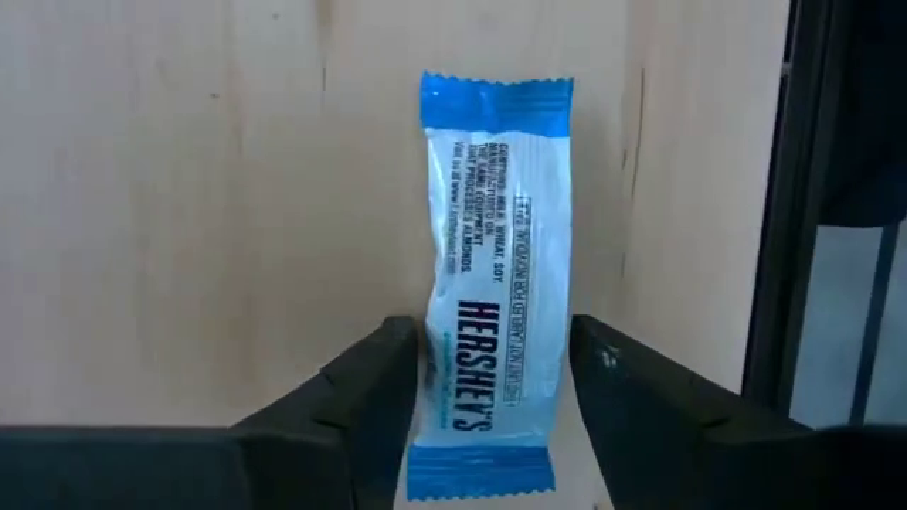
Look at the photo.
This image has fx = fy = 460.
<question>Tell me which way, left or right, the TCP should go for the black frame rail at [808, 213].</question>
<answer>right</answer>
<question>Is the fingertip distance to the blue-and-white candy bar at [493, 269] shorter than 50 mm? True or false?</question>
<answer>true</answer>
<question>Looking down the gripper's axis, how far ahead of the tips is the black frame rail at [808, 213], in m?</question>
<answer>about 0.03 m</answer>
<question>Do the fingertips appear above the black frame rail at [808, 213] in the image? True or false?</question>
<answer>false</answer>
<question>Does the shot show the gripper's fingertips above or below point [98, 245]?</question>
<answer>below</answer>
